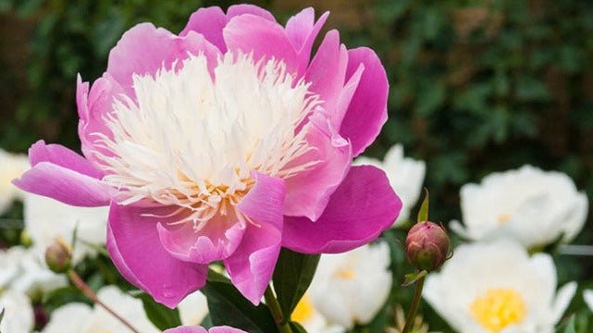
Quick one: depth of the white peony flower at (499, 298)? Answer in a sentence.
Looking through the camera, the white peony flower at (499, 298) is about 123.2 cm away.
From this vantage point, how far off is the pale pink flower at (225, 149)? Answer in a sentence.
The depth of the pale pink flower at (225, 149) is 74.2 cm.
How far back from the lens is the point at (334, 57)? Answer in a sentence.
Seen from the camera, the point at (334, 57) lies at a depth of 76.1 cm.
Estimate how far from the lens the point at (294, 62) is. Answer in a sentence.
Along the camera's viewing axis, the point at (294, 62) is 77.1 cm out.
